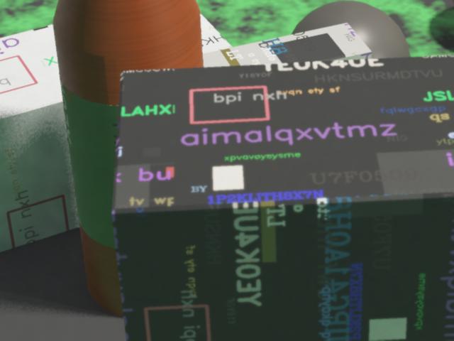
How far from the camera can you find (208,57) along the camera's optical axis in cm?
63.3

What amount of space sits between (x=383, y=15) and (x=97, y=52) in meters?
0.215

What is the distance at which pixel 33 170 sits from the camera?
634 mm

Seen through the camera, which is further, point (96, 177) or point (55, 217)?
point (55, 217)

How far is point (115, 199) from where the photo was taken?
30.8 centimetres

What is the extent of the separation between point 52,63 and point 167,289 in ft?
1.127

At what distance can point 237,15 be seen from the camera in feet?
2.709

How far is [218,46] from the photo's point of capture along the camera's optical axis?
2.141 ft

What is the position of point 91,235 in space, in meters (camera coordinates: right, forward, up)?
(-0.059, 0.594, -0.028)

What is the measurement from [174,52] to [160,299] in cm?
22.8

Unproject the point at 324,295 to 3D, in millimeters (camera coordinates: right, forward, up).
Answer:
(23, 321, -30)

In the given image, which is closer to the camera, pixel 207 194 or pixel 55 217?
pixel 207 194

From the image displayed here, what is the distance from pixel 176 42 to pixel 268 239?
0.235m

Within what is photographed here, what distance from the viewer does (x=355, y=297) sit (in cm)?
32.2

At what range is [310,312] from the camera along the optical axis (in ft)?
1.065

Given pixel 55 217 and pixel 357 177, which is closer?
pixel 357 177

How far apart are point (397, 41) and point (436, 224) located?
39.2cm

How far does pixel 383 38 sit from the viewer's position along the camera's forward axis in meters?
0.685

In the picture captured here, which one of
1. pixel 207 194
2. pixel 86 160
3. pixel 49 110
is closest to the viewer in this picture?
pixel 207 194

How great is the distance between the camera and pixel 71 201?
654 millimetres

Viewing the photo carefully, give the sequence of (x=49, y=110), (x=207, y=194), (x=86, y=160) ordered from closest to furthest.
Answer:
(x=207, y=194)
(x=86, y=160)
(x=49, y=110)

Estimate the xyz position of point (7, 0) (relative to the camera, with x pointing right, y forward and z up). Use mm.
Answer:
(-137, 852, 106)
